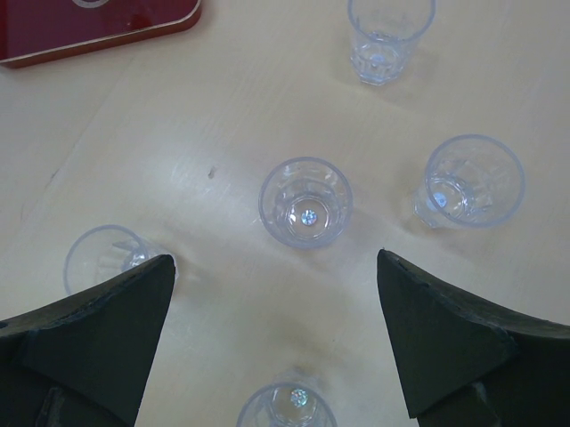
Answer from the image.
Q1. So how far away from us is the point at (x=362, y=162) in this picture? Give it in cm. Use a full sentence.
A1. Seen from the camera, the point at (x=362, y=162) lies at a depth of 31.2 cm.

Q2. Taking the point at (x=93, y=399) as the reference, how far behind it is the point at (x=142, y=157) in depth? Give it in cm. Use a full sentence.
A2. The extra depth of the point at (x=142, y=157) over the point at (x=93, y=399) is 24.5 cm.

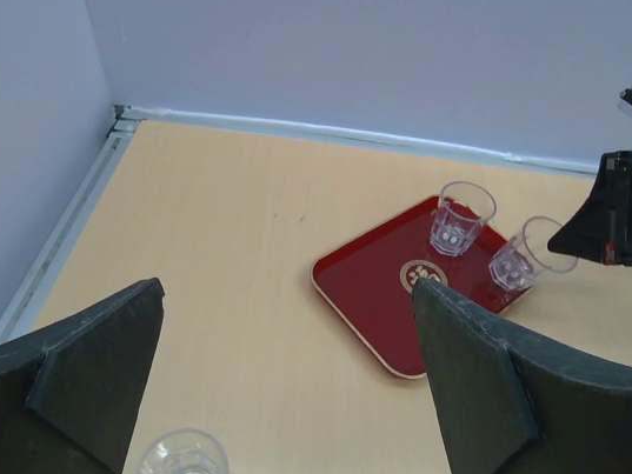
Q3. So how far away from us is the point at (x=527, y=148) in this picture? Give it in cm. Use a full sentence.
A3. Seen from the camera, the point at (x=527, y=148) lies at a depth of 70.8 cm.

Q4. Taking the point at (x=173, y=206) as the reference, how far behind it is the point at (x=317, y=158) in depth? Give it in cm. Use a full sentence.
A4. The extra depth of the point at (x=317, y=158) over the point at (x=173, y=206) is 9.0 cm.

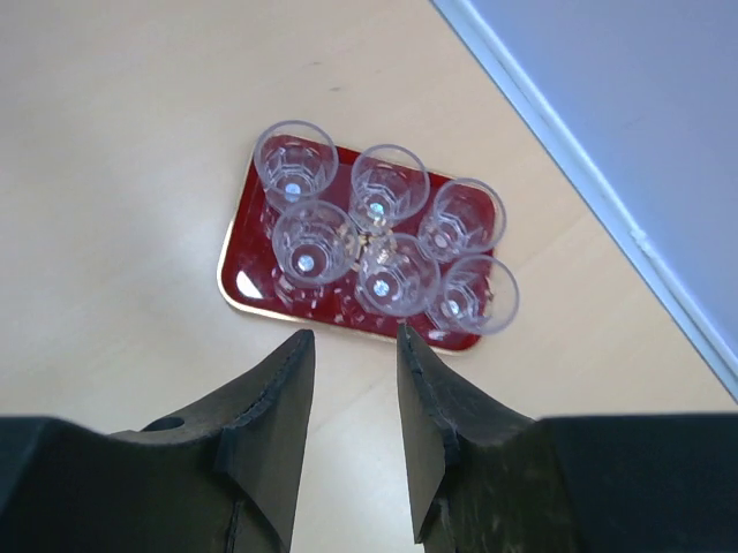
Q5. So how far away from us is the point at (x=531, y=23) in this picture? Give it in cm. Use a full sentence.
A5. Seen from the camera, the point at (x=531, y=23) lies at a depth of 45.8 cm.

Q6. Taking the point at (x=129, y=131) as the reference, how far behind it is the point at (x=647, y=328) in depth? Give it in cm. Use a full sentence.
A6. The extra depth of the point at (x=647, y=328) over the point at (x=129, y=131) is 7.8 cm.

